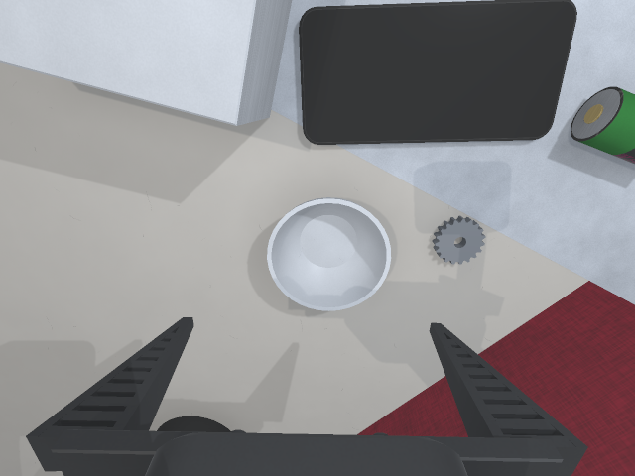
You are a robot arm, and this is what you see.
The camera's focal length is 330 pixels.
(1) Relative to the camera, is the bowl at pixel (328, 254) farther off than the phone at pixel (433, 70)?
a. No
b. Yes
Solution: b. Yes
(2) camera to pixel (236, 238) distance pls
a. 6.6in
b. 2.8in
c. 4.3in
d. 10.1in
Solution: d. 10.1in
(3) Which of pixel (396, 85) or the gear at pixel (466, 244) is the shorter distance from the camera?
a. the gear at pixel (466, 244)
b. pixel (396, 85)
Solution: b. pixel (396, 85)
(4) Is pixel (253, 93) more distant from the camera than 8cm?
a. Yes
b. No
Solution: a. Yes
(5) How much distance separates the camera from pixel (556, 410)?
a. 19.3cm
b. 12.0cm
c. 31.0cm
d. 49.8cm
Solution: d. 49.8cm
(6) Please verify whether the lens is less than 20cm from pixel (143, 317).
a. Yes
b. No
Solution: b. No
